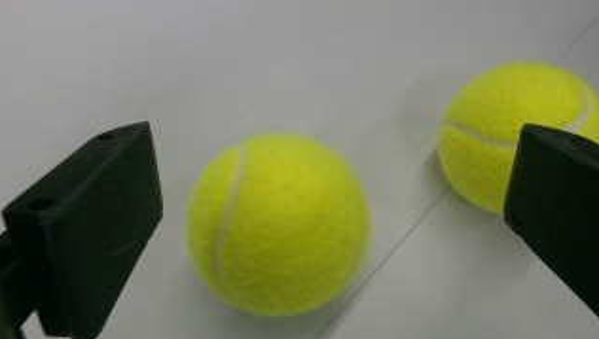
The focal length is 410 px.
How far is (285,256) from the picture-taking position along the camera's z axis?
123mm

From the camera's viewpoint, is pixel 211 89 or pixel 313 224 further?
pixel 211 89

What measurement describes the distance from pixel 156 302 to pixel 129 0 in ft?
0.572

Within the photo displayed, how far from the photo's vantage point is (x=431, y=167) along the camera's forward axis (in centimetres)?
20.8

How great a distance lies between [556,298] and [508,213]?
12.1cm

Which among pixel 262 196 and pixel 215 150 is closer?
pixel 262 196

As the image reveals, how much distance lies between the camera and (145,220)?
0.299 ft

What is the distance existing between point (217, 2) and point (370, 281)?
0.594 ft

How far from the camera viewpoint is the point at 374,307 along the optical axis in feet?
0.566

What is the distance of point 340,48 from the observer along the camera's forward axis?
0.238m

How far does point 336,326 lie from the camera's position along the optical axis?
0.167 metres

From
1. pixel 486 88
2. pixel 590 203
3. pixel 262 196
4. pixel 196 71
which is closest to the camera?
pixel 590 203

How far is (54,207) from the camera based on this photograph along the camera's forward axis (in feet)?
0.214

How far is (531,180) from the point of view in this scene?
0.288ft

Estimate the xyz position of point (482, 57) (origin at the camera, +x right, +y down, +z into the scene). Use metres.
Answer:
(0.111, -0.068, 0.248)

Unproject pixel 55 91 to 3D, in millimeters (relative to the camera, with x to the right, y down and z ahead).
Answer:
(-122, -39, 209)

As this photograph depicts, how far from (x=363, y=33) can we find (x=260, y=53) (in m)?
0.064

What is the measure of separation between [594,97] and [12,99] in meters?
0.260

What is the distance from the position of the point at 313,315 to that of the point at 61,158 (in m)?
0.135

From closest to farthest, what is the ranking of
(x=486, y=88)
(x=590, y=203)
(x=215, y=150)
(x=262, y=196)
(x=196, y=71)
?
1. (x=590, y=203)
2. (x=262, y=196)
3. (x=486, y=88)
4. (x=215, y=150)
5. (x=196, y=71)

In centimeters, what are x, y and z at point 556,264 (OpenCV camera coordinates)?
(5.2, 1.9, 8.2)

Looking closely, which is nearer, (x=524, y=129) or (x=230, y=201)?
(x=524, y=129)

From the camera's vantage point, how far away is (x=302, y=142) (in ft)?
0.461
